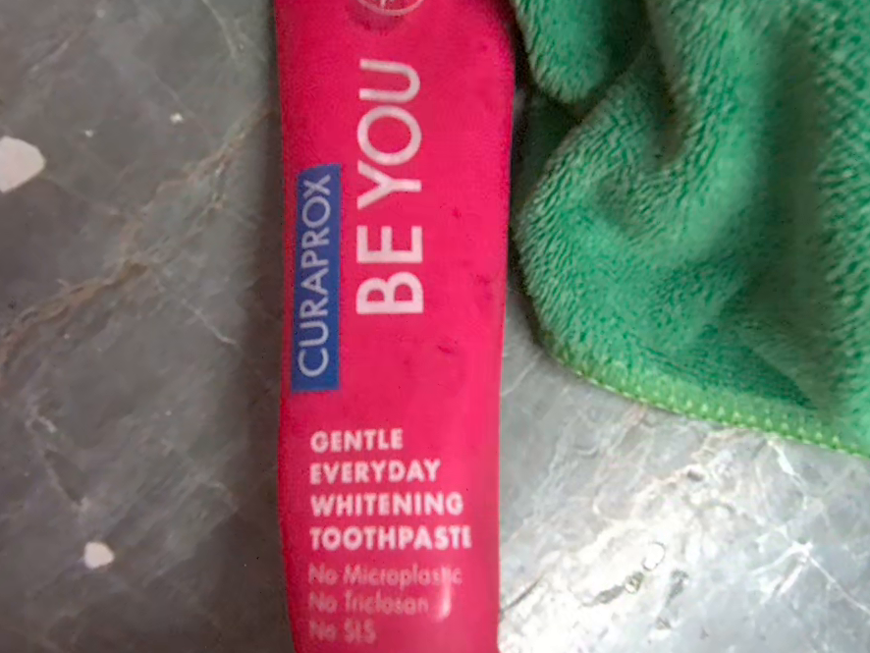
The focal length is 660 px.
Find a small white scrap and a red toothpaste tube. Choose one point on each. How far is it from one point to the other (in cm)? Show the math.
Small white scrap: at (14, 160), depth ≈ 11.3 cm
Red toothpaste tube: at (394, 29), depth ≈ 10.3 cm
Difference across the image ≈ 6.7 cm
Depth difference = 11.3 - 10.3 = 1.0 cm
Distance = √(difference across the image² + depth difference²) = √(6.7² + 1.0²) = 6.8 cm
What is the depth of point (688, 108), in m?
0.093
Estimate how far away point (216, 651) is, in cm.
11.0
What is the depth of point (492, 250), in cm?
10.1
